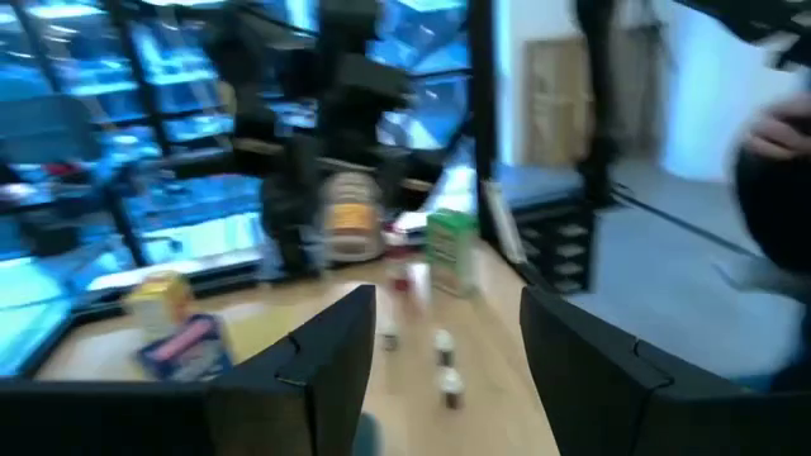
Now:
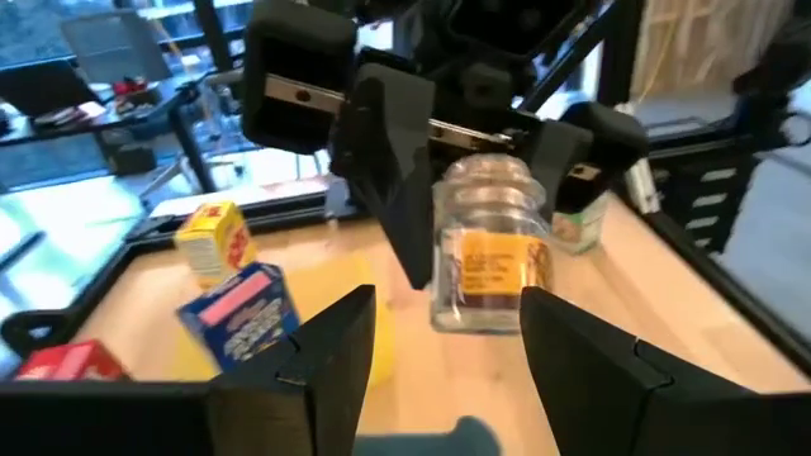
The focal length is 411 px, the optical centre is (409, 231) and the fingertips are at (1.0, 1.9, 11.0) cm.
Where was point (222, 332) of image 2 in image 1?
[173, 366]
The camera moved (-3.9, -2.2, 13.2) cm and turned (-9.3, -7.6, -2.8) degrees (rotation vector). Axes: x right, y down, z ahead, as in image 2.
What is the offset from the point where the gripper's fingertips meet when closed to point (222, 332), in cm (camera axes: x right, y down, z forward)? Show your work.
In image 1: (173, 366)
Lens distortion: small
Without the rotation = (173, 366) rotated by (9.3, 7.6, 2.8) degrees = (243, 280)
Disparity in y = 280 - 332 = -52 px
Pixels from centre = 280 - 231 = 49 px
Depth = (focal length · move down - pixels from centre · move ahead) / disparity = (411 · (-2.2) - 49 · 13.2) / (-52) = (-904.2 - 646.8) / (-52) = -1551 / (-52) = 29.8 cm
Right of the camera = (x - centre x) · depth / focal length = (222 - 409) · 29.8 / 411 = -13.6 cm
Down from the camera = (y - centre y) · depth / focal length = (332 - 231) · 29.8 / 411 = 7.3 cm
From the fingertips = (right, down, depth) - fingertips = (-13.6, 7.3, 29.8) - (1.0, 1.9, 11.0) = (-14.6, 5.4, 18.8) cm
Would closing now pinch that exact spot? no
